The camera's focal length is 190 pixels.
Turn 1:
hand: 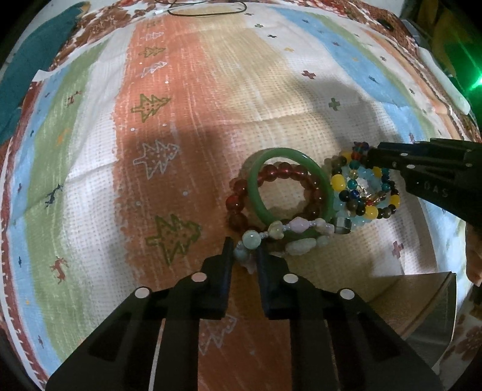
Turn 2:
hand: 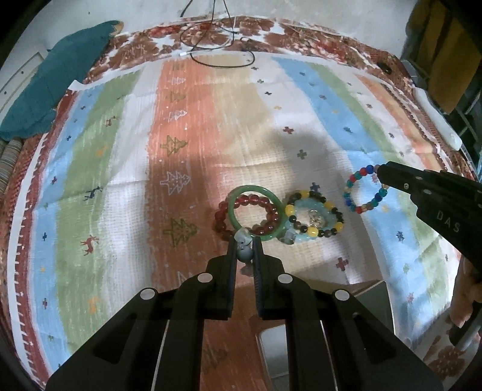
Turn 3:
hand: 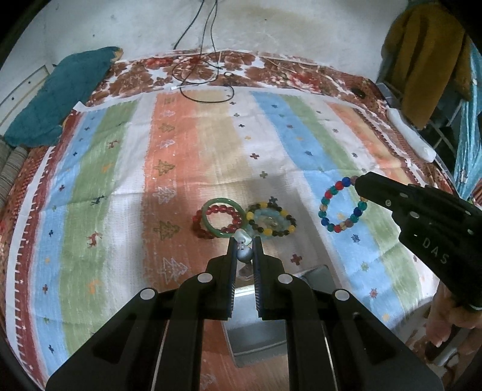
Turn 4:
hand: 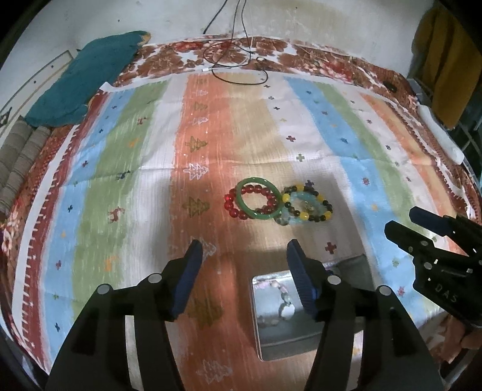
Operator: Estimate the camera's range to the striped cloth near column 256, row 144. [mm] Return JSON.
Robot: {"estimate_mm": 342}
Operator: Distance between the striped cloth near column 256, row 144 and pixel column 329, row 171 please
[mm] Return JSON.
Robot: {"estimate_mm": 147}
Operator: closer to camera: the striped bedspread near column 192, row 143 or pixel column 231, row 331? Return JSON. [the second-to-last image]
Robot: {"estimate": "pixel column 231, row 331"}
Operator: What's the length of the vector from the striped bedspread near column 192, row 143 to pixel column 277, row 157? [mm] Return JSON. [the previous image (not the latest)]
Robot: {"estimate_mm": 188}
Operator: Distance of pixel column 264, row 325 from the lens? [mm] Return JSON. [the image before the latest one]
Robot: {"estimate_mm": 208}
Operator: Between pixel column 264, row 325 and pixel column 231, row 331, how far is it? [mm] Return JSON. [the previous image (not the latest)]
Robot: {"estimate_mm": 45}
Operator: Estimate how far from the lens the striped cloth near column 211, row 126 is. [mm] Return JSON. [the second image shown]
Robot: {"estimate_mm": 281}
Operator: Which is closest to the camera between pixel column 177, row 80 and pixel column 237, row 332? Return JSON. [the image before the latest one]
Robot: {"estimate": "pixel column 237, row 332"}
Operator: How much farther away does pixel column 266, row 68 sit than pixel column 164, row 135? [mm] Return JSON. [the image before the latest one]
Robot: {"estimate_mm": 311}
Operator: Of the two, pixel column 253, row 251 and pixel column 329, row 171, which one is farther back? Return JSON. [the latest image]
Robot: {"estimate": "pixel column 329, row 171"}
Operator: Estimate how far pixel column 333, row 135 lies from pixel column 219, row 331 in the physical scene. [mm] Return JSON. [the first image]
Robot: {"estimate_mm": 193}
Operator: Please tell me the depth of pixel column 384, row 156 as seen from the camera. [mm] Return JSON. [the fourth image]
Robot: {"estimate_mm": 375}
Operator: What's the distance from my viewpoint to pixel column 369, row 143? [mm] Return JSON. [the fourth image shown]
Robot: {"estimate_mm": 389}
